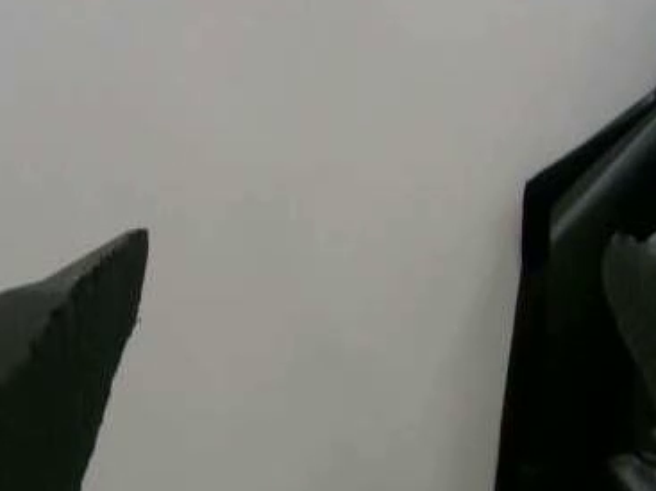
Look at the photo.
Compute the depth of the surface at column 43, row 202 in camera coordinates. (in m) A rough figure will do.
0.43 m.

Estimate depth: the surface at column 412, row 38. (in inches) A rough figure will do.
Estimated at 17 in.

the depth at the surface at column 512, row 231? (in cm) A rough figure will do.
It's 45 cm away.

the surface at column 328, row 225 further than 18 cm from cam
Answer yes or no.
Yes

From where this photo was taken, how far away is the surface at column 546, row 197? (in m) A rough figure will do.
The depth is 0.42 m.

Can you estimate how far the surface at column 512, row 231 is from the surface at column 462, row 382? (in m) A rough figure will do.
roughly 0.10 m

